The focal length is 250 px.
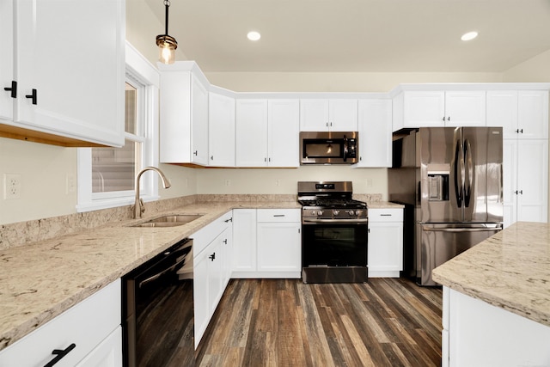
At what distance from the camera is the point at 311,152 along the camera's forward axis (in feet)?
10.7

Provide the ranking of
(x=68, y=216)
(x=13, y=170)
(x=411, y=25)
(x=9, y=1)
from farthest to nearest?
(x=411, y=25)
(x=68, y=216)
(x=13, y=170)
(x=9, y=1)

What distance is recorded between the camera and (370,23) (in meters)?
2.52

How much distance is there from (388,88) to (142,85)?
319cm

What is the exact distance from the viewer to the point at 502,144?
9.18ft

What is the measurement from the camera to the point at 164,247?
45.6 inches

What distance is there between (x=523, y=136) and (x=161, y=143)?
4163mm

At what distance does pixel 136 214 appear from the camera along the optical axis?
1.89m

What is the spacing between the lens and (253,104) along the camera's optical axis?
3.27 meters

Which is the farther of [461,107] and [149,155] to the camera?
[461,107]

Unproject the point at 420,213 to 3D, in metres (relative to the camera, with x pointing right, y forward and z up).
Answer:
(1.63, 2.81, -0.34)

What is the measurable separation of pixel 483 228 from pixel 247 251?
2.68 m

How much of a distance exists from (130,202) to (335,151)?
2.38 m

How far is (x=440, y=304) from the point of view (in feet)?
7.89

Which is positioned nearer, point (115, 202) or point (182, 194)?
point (115, 202)

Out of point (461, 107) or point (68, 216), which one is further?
point (461, 107)

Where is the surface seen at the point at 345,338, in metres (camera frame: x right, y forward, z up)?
(0.53, 1.89, -1.16)

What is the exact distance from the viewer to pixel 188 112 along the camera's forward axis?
2.42 meters

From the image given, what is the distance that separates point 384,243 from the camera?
3.02m

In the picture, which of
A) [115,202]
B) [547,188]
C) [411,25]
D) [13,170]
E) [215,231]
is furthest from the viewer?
[547,188]

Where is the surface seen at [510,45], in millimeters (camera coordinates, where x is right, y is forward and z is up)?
(2793, 2969, 1628)

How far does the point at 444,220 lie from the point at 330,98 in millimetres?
1976

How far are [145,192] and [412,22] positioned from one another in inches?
122
